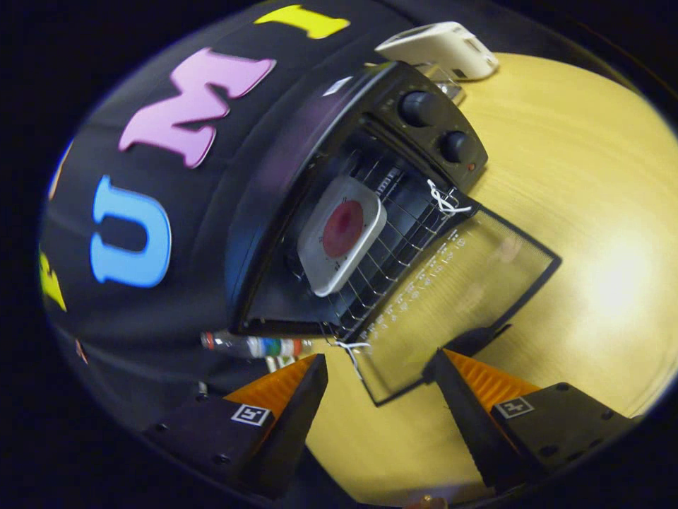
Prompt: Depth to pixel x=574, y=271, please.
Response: I'd estimate 5.1 inches.

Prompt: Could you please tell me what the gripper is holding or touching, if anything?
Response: The gripper's jaws are open with nothing held between them, though they are close to the lower edge of a glass door.

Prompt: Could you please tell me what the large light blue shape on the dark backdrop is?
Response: A letter U

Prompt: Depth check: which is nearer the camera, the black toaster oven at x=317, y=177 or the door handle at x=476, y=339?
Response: Should be the black toaster oven.

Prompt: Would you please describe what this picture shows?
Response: A fisheye view shows an open black toaster oven with a white dish inside on a light wooden surface, with two gripper fingers in front and colorful letters on a dark backdrop.

